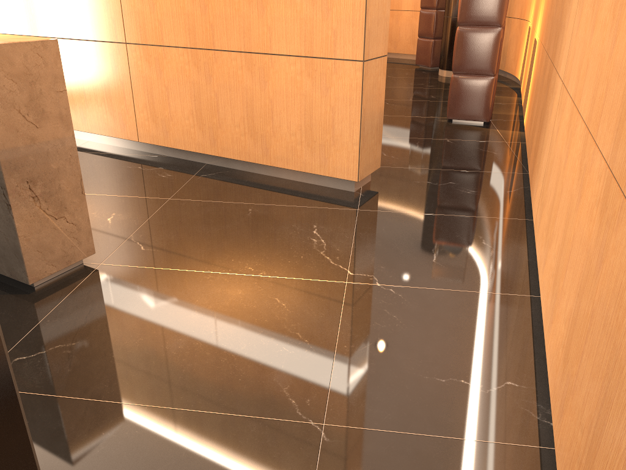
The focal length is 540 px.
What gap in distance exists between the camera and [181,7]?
161 inches

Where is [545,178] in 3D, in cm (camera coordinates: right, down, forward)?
(127, -31, 295)

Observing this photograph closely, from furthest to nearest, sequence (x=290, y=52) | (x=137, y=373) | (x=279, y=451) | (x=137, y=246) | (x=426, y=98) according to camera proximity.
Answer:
(x=426, y=98) > (x=290, y=52) > (x=137, y=246) > (x=137, y=373) > (x=279, y=451)

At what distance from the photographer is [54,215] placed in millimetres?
2665

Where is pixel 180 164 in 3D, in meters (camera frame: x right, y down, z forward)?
(-1.11, -0.59, 4.56)

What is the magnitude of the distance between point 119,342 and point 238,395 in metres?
0.63

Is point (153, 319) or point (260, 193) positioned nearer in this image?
point (153, 319)

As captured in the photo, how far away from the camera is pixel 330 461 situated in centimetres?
173

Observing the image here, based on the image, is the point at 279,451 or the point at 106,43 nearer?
the point at 279,451

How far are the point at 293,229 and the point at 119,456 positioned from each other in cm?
186

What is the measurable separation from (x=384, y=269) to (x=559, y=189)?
37.9 inches

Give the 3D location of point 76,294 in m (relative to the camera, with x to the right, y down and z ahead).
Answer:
(-1.16, 0.29, 2.65)

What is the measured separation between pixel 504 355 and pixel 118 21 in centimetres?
394

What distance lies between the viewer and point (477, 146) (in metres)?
5.16

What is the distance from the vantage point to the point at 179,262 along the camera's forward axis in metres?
2.96

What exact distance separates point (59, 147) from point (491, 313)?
2.20m

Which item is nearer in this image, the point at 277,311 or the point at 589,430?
the point at 589,430

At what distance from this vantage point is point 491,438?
1826mm

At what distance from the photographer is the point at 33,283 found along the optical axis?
2701 mm

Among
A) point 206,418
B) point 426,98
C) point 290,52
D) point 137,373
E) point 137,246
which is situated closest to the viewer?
point 206,418

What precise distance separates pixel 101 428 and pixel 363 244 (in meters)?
1.79

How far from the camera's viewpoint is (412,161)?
4711 mm

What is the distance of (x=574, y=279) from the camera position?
1.73 m
